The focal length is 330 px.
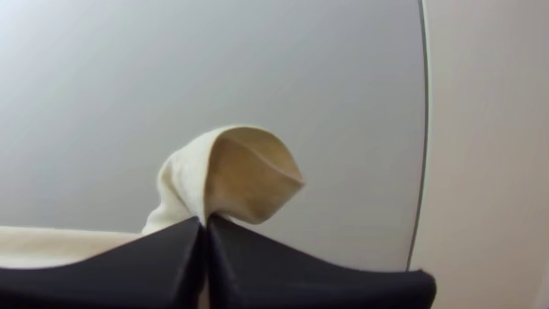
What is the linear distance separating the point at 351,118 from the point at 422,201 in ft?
1.10

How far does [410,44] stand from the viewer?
2.530 ft

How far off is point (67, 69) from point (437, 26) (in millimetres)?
956

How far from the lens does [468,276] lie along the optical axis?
96.9cm

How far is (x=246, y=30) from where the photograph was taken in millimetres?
688

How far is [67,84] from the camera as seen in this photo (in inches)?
24.70

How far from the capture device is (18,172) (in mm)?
633

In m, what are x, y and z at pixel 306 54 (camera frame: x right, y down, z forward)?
(0.078, -0.225, 0.725)

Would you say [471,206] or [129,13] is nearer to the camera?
[129,13]

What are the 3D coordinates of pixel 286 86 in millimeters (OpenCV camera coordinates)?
(29, -152, 729)

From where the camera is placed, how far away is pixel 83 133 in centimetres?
65.5

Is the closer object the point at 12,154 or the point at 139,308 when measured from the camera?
the point at 139,308

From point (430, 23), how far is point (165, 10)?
68.2cm

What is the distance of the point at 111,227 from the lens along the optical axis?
707 mm

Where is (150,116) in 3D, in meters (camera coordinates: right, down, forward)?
(-0.272, -0.083, 0.682)

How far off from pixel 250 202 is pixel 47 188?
75.8 centimetres

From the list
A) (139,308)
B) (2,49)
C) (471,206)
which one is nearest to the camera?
(139,308)

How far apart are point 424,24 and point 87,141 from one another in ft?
2.97

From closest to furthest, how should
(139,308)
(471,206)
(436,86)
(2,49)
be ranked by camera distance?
(139,308) → (2,49) → (436,86) → (471,206)

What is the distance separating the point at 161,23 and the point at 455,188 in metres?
0.91

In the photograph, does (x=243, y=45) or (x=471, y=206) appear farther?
(x=471, y=206)

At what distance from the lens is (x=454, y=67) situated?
80.5 centimetres

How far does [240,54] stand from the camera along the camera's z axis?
2.284 feet
